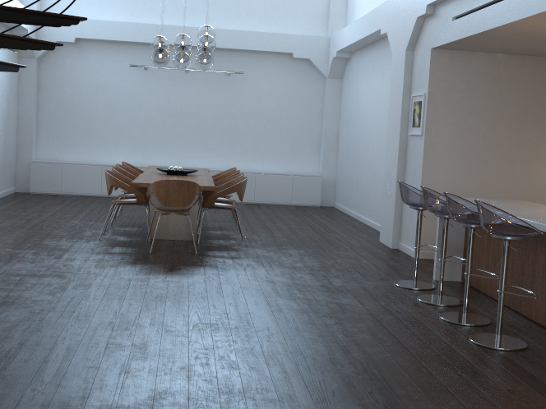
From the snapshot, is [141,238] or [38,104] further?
[38,104]

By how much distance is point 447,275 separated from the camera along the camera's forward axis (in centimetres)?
747

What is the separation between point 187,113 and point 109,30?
2.15m

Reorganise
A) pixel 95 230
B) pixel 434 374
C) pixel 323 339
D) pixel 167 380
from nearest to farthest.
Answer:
pixel 167 380 → pixel 434 374 → pixel 323 339 → pixel 95 230

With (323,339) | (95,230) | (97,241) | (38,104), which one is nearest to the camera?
(323,339)

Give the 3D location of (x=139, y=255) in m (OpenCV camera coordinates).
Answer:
(-1.45, 0.55, 7.93)

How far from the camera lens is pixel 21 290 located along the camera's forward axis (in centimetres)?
599

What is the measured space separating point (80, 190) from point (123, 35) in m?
3.07

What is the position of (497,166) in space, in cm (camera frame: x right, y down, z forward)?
(271, -46, 879)

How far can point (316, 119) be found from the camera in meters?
14.7

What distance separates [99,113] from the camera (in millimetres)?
14210

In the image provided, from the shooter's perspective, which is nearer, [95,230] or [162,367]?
[162,367]

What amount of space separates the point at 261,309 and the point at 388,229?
4172 mm

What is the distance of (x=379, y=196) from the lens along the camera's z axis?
11.3m

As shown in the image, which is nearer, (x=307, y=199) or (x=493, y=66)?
(x=493, y=66)

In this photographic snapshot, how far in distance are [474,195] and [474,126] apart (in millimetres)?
819

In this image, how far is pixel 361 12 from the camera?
42.7ft

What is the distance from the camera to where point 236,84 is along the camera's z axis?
14.5m

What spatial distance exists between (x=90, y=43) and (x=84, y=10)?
63 centimetres

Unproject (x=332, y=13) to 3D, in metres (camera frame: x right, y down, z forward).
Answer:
(1.17, -3.75, 14.23)

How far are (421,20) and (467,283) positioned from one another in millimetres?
4180

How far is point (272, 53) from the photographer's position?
14.5 metres

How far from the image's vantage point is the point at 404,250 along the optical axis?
9.21 metres
